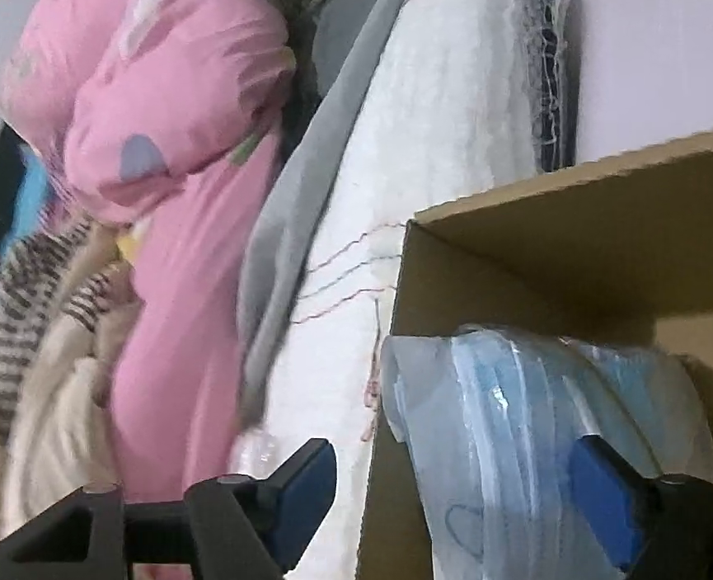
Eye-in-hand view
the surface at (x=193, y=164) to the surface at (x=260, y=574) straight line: 46 cm
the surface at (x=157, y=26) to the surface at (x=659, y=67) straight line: 45 cm
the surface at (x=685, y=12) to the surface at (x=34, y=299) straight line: 52 cm
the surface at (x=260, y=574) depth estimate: 7 cm
